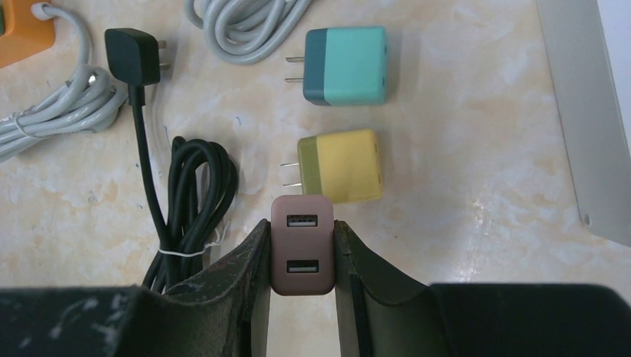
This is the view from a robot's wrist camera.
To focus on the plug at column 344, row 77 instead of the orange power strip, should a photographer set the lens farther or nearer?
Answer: Nearer.
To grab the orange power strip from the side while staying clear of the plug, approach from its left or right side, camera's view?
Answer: Left.
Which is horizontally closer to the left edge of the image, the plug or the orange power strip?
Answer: The orange power strip.
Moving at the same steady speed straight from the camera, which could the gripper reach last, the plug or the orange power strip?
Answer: The orange power strip.
